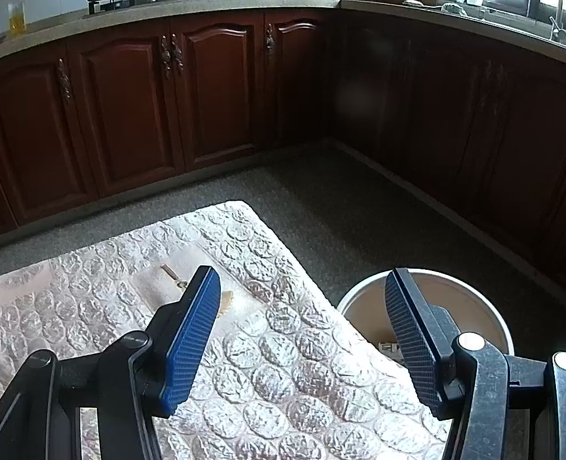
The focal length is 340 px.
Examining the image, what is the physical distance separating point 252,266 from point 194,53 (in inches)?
44.72

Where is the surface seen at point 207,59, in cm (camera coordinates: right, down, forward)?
(-31.8, -68.5, 125.5)

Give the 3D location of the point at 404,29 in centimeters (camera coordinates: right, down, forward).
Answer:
(49.2, -80.6, 116.5)

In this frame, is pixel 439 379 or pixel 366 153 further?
pixel 366 153

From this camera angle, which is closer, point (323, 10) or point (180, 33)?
point (180, 33)

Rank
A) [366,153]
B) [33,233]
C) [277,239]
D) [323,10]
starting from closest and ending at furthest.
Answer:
[277,239] < [33,233] < [323,10] < [366,153]

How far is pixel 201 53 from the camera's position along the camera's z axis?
122.5 cm

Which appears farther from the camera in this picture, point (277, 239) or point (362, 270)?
point (362, 270)

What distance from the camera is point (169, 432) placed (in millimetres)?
252

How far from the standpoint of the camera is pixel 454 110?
113.6 cm

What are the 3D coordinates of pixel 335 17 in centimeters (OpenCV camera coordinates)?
(24.8, -103.0, 143.1)

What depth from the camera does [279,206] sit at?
1465 mm

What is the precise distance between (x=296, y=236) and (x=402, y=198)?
55.8cm

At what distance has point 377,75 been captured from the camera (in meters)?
1.402

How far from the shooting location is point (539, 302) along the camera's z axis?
96.5cm

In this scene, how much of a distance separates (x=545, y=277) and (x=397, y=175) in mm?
831

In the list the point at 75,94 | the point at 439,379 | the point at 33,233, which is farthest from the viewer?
the point at 33,233

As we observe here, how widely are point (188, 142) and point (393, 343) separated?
121.3 centimetres

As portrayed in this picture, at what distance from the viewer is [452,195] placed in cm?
130.1

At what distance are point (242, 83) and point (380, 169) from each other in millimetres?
782

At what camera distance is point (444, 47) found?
1.046m

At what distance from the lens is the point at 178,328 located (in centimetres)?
8.8

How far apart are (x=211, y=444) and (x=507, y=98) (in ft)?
4.015
